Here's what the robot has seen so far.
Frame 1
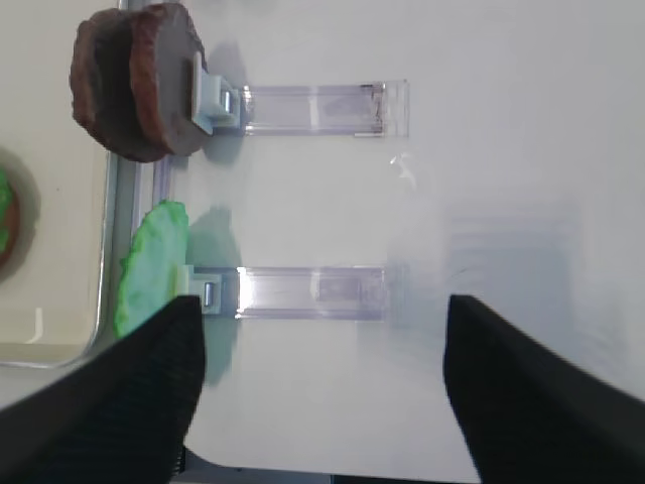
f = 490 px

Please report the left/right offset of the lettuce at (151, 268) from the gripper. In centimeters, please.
9.1 centimetres left
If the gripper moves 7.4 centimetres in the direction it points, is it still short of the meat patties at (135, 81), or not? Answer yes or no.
yes
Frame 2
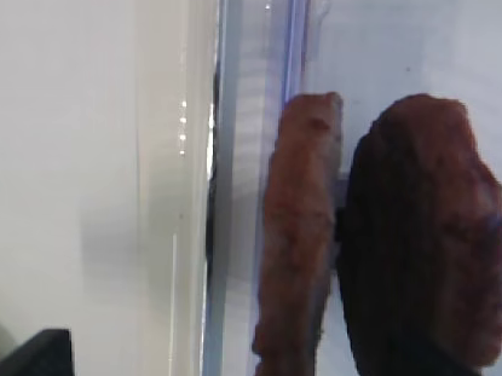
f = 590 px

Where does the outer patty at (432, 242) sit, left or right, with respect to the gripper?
right
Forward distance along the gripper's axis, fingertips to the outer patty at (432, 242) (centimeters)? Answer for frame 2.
1.6 centimetres
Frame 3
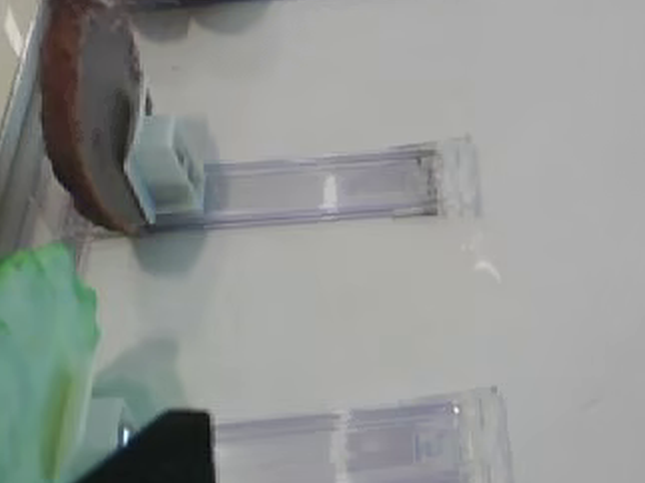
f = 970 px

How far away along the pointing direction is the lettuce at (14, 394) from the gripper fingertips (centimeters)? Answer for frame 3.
13.7 centimetres
